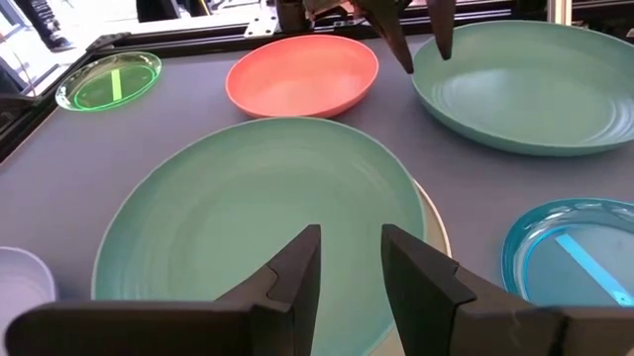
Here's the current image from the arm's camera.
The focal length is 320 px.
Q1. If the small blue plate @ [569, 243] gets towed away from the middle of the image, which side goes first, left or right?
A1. Right.

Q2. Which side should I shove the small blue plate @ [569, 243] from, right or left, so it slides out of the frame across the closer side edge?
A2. Left.

